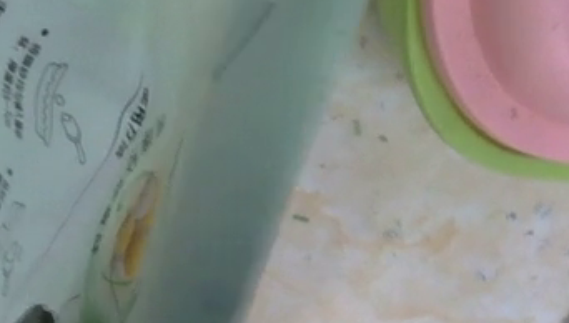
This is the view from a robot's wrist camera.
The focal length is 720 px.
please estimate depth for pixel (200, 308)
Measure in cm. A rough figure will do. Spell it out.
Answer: eight centimetres
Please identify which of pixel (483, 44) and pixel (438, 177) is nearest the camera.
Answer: pixel (483, 44)
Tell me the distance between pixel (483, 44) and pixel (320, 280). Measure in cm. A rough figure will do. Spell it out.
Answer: sixteen centimetres
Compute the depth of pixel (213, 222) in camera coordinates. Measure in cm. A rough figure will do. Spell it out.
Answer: eight centimetres
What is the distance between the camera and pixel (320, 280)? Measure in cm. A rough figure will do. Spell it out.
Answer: thirty-six centimetres
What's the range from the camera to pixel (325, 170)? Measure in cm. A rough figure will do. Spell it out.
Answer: thirty-five centimetres
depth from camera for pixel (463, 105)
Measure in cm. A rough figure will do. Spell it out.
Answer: twenty-five centimetres
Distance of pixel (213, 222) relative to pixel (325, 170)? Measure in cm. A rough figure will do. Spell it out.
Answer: twenty-seven centimetres
